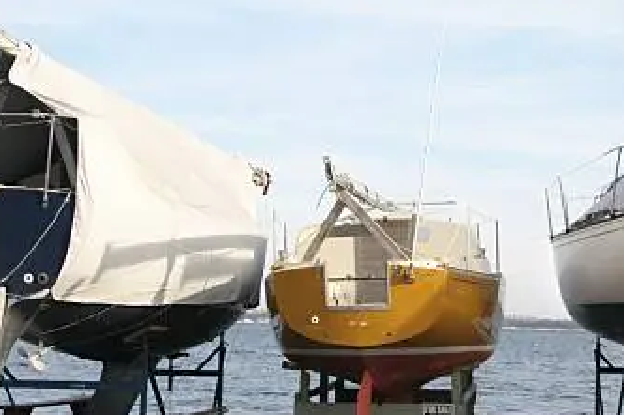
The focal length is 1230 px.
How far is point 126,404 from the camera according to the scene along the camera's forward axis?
1738cm

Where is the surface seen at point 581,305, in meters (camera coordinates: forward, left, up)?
(20.04, -4.42, -1.60)

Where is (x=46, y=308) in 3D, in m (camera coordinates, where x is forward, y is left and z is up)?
(14.60, 3.09, -1.18)

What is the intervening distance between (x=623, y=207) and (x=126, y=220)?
7.87 m

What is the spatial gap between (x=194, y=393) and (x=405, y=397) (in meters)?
28.4

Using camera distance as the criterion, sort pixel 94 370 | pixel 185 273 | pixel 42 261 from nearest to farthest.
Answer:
pixel 42 261, pixel 185 273, pixel 94 370

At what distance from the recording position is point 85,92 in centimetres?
1517

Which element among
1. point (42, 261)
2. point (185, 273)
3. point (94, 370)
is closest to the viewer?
point (42, 261)

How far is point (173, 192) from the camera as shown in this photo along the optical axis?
16532 millimetres

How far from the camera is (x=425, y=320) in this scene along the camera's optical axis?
15336 millimetres

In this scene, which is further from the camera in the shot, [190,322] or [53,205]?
[190,322]

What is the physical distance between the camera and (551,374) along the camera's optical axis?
7267cm

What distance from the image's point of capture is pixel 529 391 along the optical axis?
53807mm

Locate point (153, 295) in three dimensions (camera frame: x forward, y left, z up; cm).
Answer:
(1558, 198, -110)

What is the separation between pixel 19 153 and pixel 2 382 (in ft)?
9.46

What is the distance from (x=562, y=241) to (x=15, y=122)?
1048 centimetres

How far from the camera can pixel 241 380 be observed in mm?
59497

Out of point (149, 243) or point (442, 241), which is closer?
point (149, 243)

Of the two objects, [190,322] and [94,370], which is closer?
[190,322]

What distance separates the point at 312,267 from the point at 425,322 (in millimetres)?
1575

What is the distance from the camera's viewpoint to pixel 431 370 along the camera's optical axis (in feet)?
54.2

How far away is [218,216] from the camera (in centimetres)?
1808

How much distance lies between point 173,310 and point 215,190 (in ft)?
7.78
